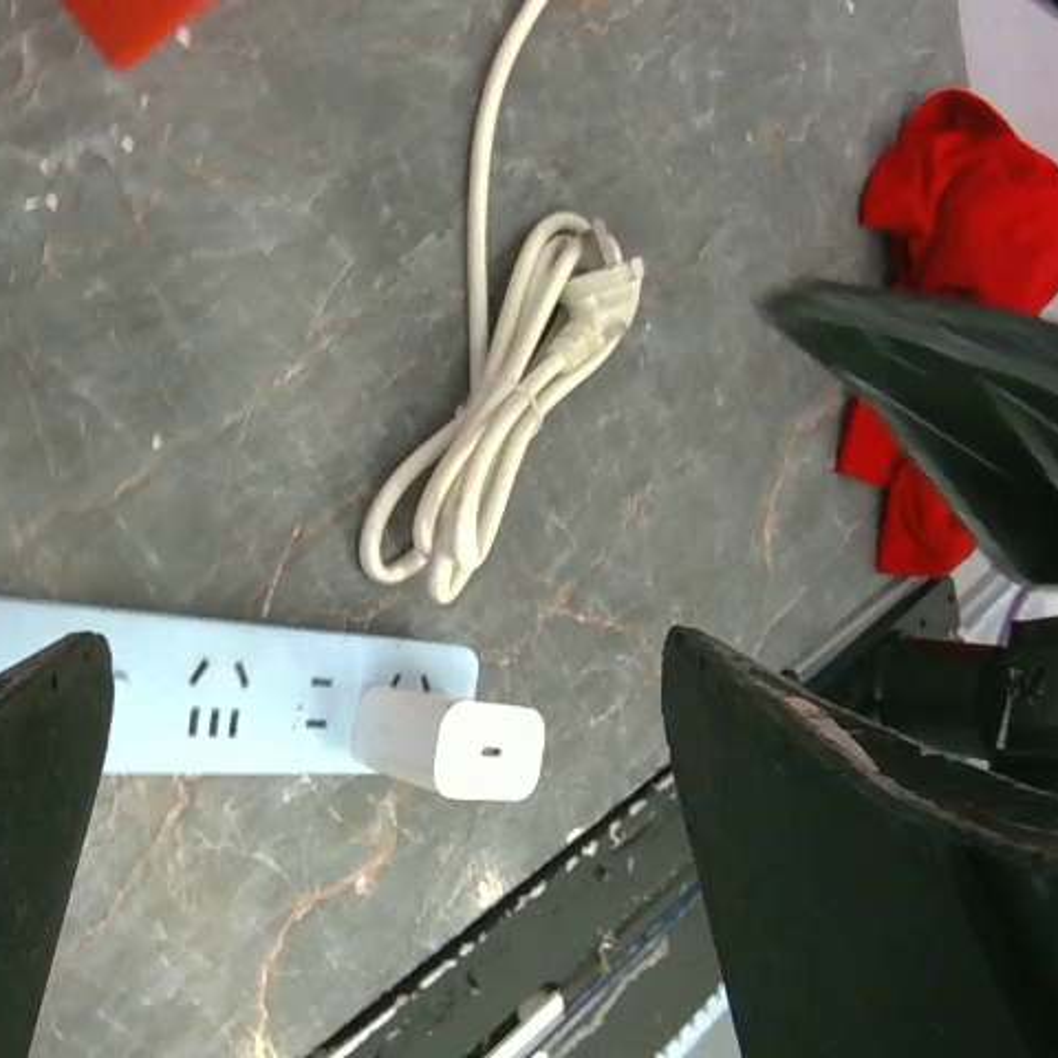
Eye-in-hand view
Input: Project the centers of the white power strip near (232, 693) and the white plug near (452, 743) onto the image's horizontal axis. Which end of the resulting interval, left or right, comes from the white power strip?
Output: Left
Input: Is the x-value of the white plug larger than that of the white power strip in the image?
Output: Yes
